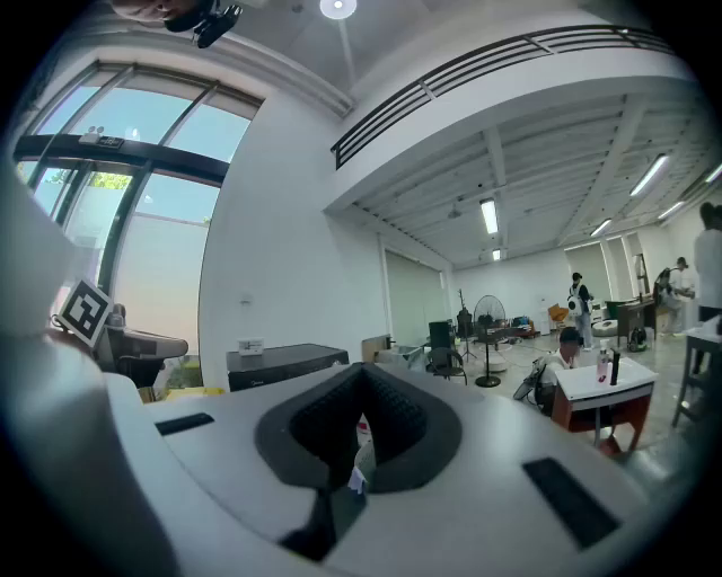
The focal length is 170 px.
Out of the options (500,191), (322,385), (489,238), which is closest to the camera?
(322,385)

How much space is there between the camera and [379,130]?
187.1cm

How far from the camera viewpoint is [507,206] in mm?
2288

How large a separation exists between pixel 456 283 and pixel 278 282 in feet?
16.169

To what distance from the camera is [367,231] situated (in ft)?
9.137

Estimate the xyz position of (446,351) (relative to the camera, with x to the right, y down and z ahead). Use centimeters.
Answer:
(139.5, 115.7, 261.8)

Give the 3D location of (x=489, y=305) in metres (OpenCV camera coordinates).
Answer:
(2.072, 0.380, 2.443)

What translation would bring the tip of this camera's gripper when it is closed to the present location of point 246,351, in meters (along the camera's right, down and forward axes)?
(-0.652, 0.329, 0.700)

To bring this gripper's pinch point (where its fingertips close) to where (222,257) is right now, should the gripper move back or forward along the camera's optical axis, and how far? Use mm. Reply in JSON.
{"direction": "forward", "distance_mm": 1101}

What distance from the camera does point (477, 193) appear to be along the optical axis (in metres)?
2.076

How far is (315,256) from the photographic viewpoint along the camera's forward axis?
1935mm

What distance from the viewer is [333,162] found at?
245.5 centimetres

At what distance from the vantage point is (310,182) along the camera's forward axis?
2.054 m

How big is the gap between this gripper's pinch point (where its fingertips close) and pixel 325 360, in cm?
79.6

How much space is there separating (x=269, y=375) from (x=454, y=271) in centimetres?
546.6

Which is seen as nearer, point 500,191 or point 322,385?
point 322,385

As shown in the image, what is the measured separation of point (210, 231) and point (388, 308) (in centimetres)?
251.2

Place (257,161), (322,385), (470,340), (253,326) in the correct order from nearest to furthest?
1. (322,385)
2. (253,326)
3. (257,161)
4. (470,340)

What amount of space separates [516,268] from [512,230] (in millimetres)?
1362

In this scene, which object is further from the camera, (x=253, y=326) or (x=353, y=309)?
(x=353, y=309)

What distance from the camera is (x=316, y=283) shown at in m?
1.882

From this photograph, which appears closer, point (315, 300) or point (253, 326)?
point (253, 326)

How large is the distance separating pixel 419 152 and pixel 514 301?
4610mm

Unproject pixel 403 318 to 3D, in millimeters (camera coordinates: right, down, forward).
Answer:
(786, 707, 3322)

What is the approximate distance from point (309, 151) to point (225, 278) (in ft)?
7.127

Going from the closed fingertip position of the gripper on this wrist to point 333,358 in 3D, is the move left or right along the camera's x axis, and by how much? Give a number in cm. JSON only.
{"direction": "left", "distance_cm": 15.3}

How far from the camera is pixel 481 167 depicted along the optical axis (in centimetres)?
163.6
